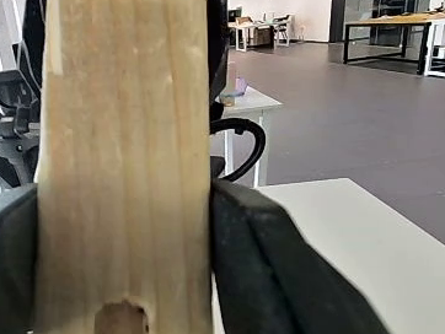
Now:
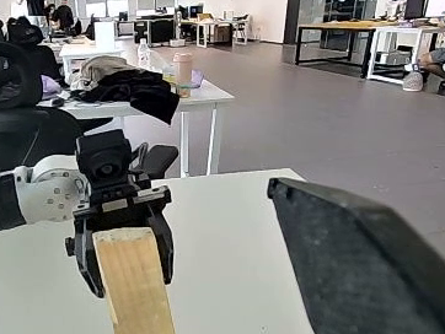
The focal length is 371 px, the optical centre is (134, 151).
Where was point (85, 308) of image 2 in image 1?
hidden
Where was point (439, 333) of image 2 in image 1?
on the gripper
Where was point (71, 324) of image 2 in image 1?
out of view
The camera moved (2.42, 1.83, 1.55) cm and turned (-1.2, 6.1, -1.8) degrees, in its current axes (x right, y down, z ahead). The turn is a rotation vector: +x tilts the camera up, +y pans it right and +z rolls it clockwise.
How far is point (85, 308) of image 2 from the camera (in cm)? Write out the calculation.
Same point in image 1: hidden, so can't triangulate
Depth ≈ 49.7 cm
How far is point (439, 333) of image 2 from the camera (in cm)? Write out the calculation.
Same point in image 1: it moves with the camera, so can't triangulate
Depth ≈ 5.0 cm
